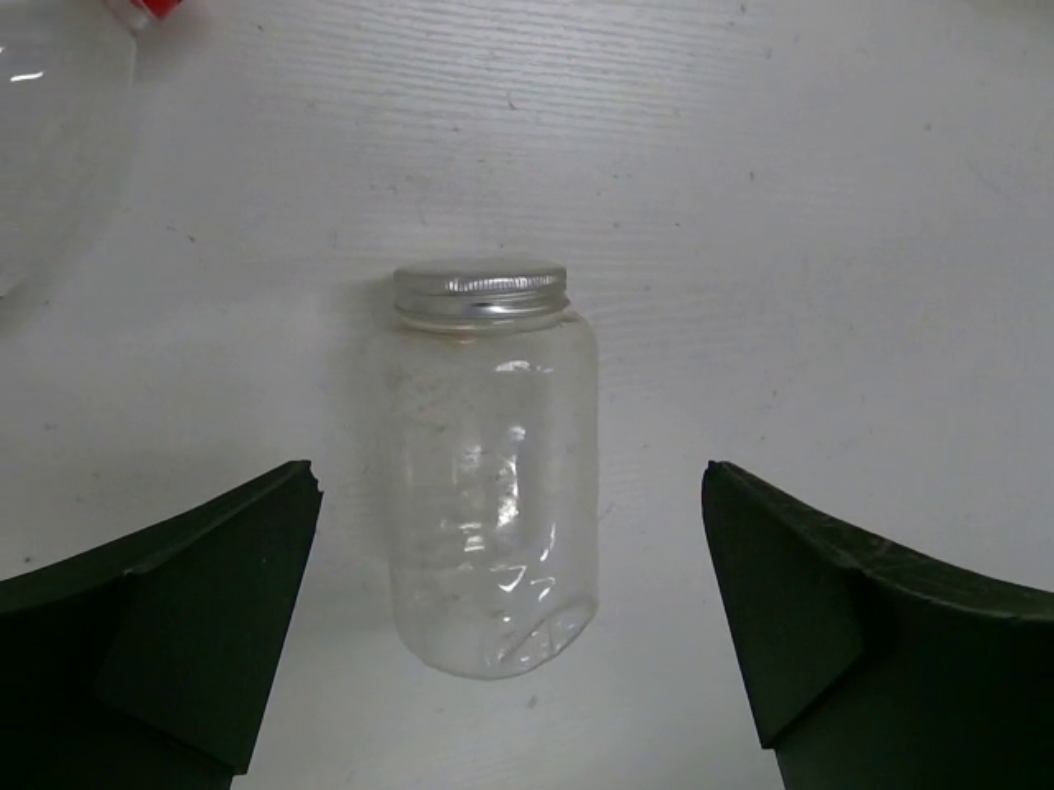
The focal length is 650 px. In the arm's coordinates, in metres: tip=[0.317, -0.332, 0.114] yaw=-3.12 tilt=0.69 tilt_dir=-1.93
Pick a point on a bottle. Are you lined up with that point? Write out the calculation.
Bottle: at (445, 451)
Where the gripper would land, going straight down: (438, 386)
Offset right in the picture ≈ -0.001 m
Offset up in the picture ≈ -0.019 m
Picture right, in the arm's axes = (cos(yaw), sin(yaw)) = (cos(-3.12), sin(-3.12)) = (-1.000, -0.022)
Picture up, in the arm's axes = (-sin(yaw), cos(yaw)) = (0.022, -1.000)
Move = offset right * picture right + offset up * picture up = -0.001 * (-1.000, -0.022) + (-0.019) * (0.022, -1.000) = (0.001, 0.019) m
Target = tip + move = (0.317, -0.332) + (0.001, 0.019) = (0.318, -0.313) m
Length of the move = sqrt(0.001^2 + 0.019^2) = 0.019 m
Lined up (within 0.02 m)? 0.019 < 0.02, so yes
